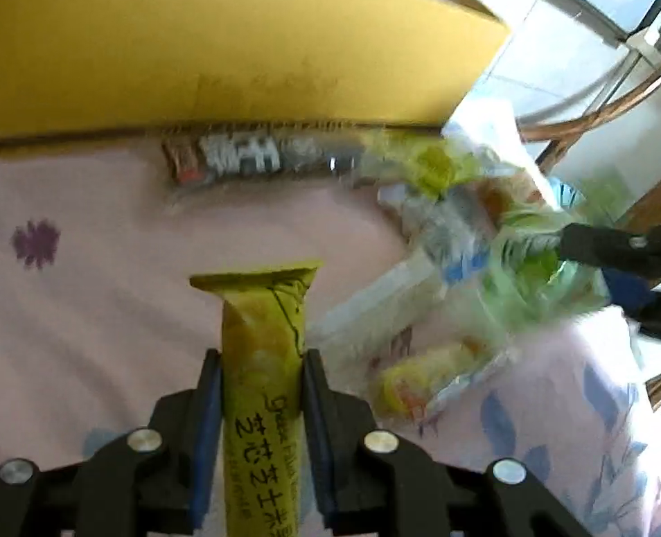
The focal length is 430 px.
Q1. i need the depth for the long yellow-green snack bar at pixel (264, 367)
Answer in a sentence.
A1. I'd estimate 10.8 cm.

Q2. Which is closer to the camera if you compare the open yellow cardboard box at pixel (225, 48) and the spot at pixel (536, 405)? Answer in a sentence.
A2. The open yellow cardboard box at pixel (225, 48) is closest.

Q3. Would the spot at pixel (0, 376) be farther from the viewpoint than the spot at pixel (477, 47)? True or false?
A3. False

